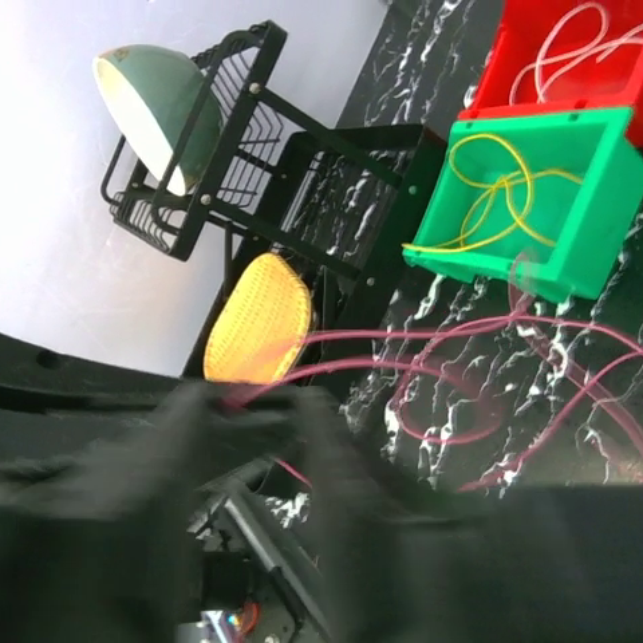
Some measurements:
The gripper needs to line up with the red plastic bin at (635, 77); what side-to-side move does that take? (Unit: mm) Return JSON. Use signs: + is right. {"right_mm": 245}
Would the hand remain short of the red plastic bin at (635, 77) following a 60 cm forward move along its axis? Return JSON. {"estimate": false}
